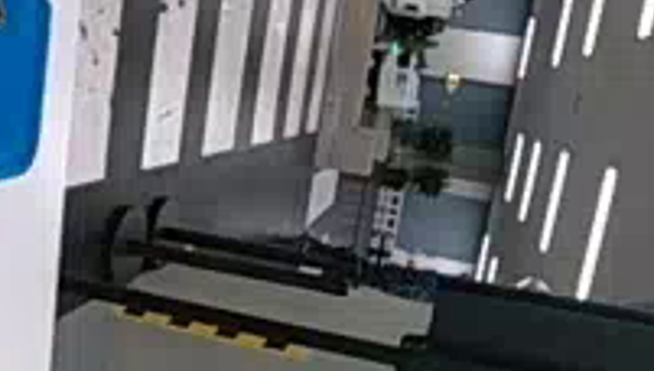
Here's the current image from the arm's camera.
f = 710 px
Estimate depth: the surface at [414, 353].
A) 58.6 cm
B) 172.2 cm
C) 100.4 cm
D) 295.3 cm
B

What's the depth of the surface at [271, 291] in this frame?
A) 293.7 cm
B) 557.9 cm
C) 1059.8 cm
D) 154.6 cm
A

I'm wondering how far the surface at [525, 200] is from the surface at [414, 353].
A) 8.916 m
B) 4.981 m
A

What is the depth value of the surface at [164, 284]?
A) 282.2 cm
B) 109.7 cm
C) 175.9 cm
A

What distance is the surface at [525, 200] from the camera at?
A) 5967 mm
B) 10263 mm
B

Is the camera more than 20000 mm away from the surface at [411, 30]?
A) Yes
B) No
B

